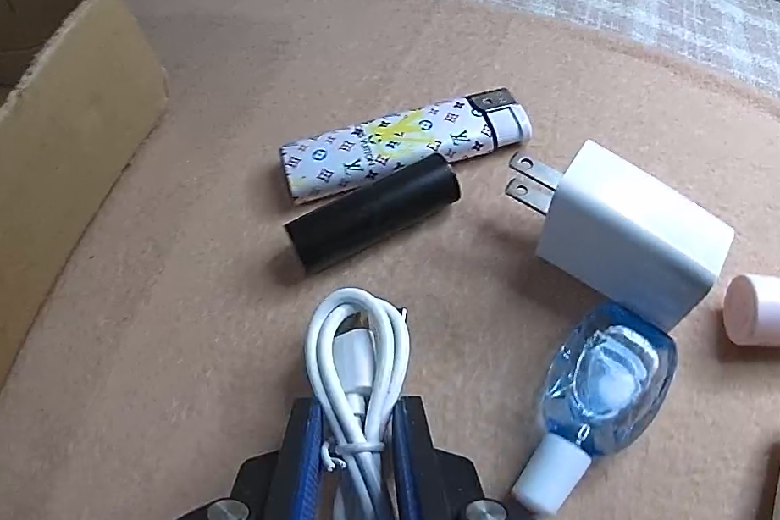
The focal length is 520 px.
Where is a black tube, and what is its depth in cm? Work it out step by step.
Position in the image: (360, 219)
Edges: (296, 251), (453, 172)
Span in the image = √((453 − 296)² + (251 − 172)²) = 176 px
Physical span ≈ 5.1 cm
Distance from the camera = focal length × physical span ÷ span in the image = 520 × 5.1 ÷ 176 = 15.1 cm
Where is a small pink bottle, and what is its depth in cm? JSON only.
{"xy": [769, 311], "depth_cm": 11.0}
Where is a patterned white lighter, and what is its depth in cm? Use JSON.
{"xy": [478, 124], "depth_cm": 16.1}
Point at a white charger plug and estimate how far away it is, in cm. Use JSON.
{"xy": [618, 230], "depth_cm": 11.3}
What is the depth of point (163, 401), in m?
0.146
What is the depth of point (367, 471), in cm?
10.9
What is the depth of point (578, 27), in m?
0.191
